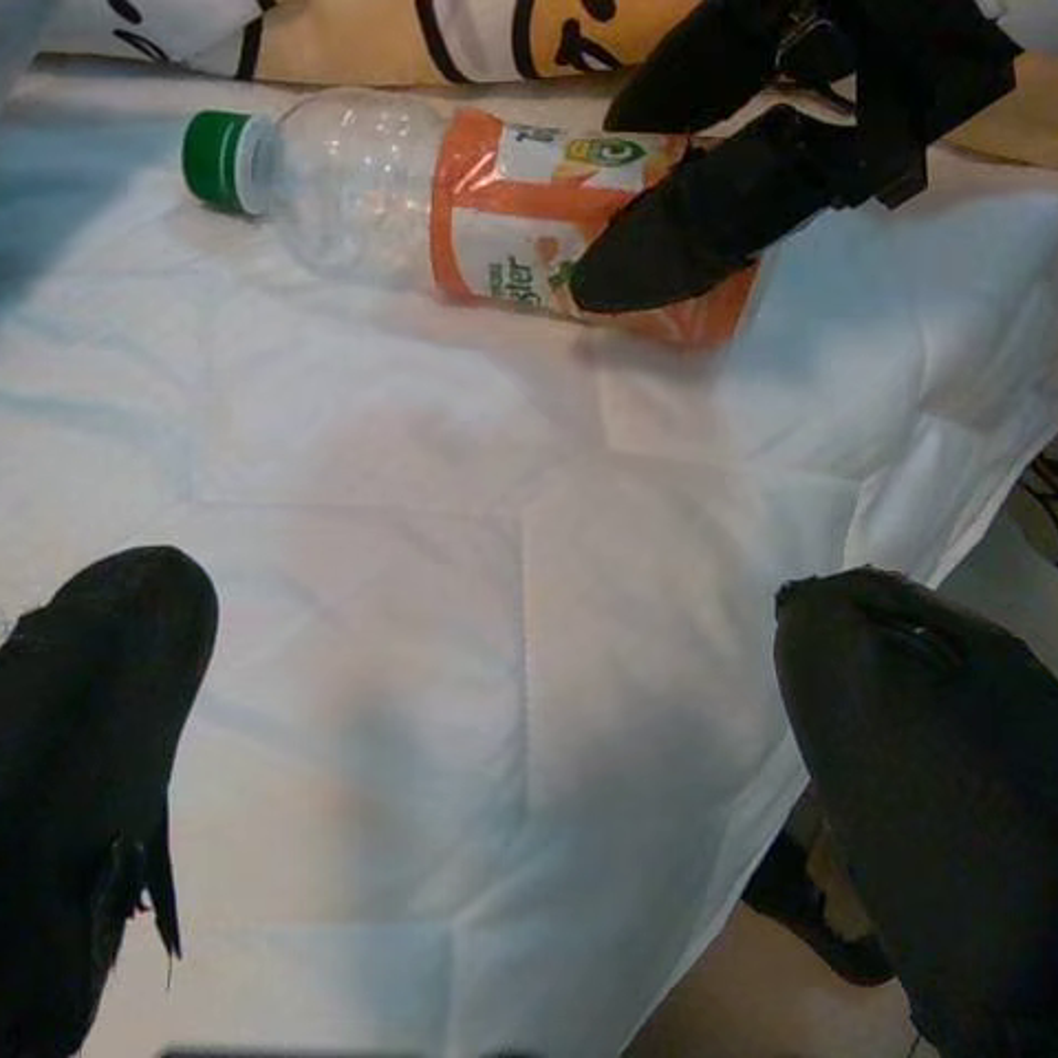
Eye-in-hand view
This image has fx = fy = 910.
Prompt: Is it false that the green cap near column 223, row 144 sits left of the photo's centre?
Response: No.

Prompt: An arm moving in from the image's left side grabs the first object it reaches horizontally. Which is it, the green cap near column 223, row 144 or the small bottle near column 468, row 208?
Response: The green cap.

